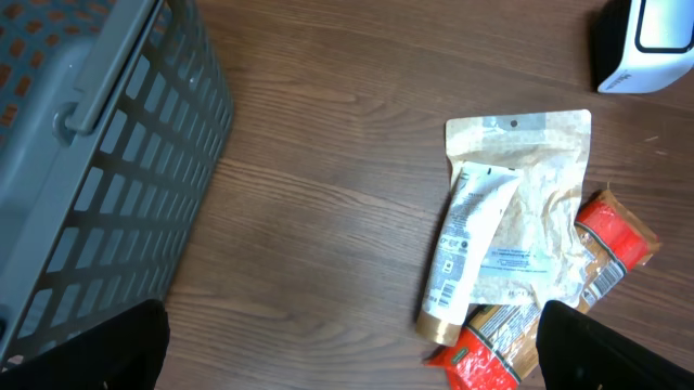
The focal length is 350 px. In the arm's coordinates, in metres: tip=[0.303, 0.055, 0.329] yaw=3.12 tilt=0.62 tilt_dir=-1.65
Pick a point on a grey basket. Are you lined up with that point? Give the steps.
Grey basket: at (116, 98)
Where the gripper would land if it went straight down: (334, 267)
Gap right in the image ≈ -0.120 m
Gap up in the image ≈ 0.097 m
Image right, in the arm's axes = (cos(yaw), sin(yaw)) = (cos(3.12), sin(3.12)) = (-1.000, 0.022)
Image up, in the arm's axes = (-sin(yaw), cos(yaw)) = (-0.022, -1.000)
Move = gap right × image right + gap up × image up = -0.120 × (-1.000, 0.022) + 0.097 × (-0.022, -1.000) = (0.118, -0.100) m
Goal = tip + move = (0.303, 0.055) + (0.118, -0.100) = (0.421, -0.045) m
Length of the move = √(0.118² + (-0.100)²) = 0.155 m
Lined up (within 0.02 m)? 0.155 ≥ 0.02, so no
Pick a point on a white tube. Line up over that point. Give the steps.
White tube: at (488, 182)
Where the gripper would land if it went straight down: (334, 267)
Gap right in the image ≈ 0.176 m
Gap up in the image ≈ 0.100 m
Image right, in the arm's axes = (cos(yaw), sin(yaw)) = (cos(3.12), sin(3.12)) = (-1.000, 0.022)
Image up, in the arm's axes = (-sin(yaw), cos(yaw)) = (-0.022, -1.000)
Move = gap right × image right + gap up × image up = 0.176 × (-1.000, 0.022) + 0.100 × (-0.022, -1.000) = (-0.178, -0.096) m
Goal = tip + move = (0.303, 0.055) + (-0.178, -0.096) = (0.125, -0.041) m
Length of the move = √((-0.178)² + (-0.096)²) = 0.202 m
Already lined up (within 0.02 m)? 0.202 ≥ 0.02, so no
